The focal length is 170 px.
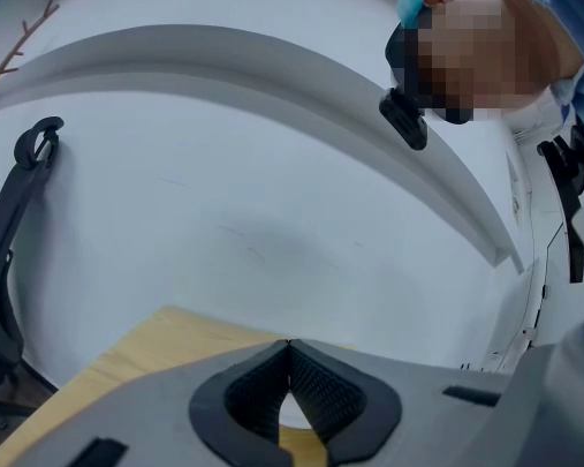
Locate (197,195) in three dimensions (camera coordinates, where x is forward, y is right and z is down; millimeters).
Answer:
(430, -251, -107)

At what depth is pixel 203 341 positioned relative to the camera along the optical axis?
11.38 inches

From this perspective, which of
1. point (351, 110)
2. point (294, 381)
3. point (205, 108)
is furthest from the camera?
point (351, 110)

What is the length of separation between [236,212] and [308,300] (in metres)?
0.33

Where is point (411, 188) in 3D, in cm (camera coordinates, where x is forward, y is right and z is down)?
(63.6, 48.4, -19.2)

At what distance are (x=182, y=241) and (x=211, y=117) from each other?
1.240 ft

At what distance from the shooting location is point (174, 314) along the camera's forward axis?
1.154 ft

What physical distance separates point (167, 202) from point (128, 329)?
1.298 ft

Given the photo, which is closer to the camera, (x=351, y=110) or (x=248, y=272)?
(x=248, y=272)

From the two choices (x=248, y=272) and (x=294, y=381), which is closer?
(x=294, y=381)

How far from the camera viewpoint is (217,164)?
17.68 inches

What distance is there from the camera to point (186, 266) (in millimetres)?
409

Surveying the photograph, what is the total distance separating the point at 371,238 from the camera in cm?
56.4

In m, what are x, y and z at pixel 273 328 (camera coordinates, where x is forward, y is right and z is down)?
(0.460, -0.053, 0.276)

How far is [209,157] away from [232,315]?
44.7cm

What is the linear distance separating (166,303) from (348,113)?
0.85 m

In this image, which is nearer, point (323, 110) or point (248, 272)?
point (248, 272)

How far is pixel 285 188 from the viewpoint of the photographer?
495mm

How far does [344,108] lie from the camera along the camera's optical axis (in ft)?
1.81

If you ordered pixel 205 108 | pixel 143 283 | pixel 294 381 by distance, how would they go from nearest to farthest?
pixel 294 381 < pixel 143 283 < pixel 205 108

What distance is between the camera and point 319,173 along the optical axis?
1.728 ft

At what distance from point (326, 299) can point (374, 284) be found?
0.19 m

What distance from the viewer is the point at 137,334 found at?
0.22m
